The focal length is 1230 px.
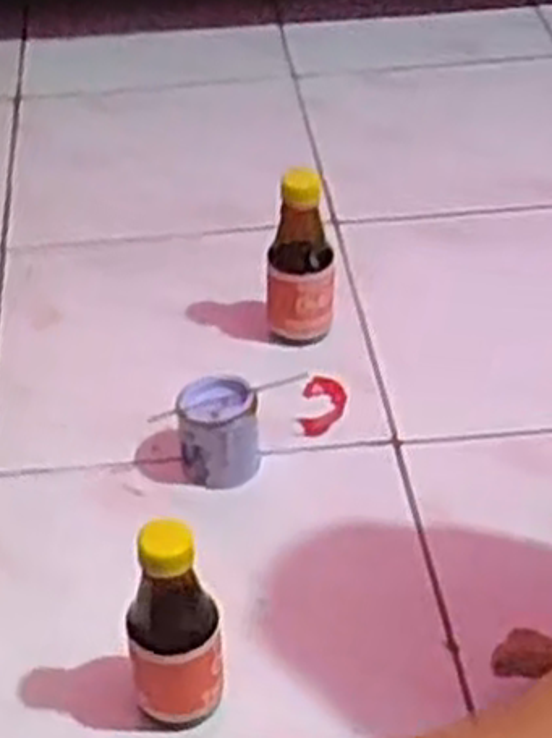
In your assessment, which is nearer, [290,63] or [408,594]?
[408,594]

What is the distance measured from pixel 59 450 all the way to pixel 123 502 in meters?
0.08

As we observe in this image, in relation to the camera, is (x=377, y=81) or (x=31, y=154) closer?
(x=31, y=154)

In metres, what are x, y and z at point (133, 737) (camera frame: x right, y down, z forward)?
(-0.083, 0.213, 0.703)

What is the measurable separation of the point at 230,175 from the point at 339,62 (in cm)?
33.1

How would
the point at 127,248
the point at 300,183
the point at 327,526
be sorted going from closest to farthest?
the point at 327,526 → the point at 300,183 → the point at 127,248

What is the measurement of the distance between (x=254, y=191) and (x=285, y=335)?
0.21 meters

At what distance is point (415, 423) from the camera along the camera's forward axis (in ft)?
3.02

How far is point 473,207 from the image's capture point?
1175 mm

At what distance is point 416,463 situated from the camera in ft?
2.92

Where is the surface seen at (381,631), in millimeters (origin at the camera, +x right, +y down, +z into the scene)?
(65, 164, 765)

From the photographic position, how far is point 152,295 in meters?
1.07

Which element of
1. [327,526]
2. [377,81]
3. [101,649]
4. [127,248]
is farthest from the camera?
[377,81]

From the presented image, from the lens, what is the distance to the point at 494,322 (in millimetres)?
1030

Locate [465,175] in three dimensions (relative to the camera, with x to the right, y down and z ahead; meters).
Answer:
(0.183, -0.187, 1.218)

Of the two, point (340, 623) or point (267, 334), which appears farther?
point (267, 334)

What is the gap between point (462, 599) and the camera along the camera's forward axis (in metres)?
0.79

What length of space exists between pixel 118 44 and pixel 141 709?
38.73 inches

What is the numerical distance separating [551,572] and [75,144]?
65.2 cm

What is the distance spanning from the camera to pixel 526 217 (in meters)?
1.18

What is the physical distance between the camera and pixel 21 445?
35.78 inches

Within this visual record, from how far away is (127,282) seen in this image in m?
1.09

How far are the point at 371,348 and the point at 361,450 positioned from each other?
0.370 feet
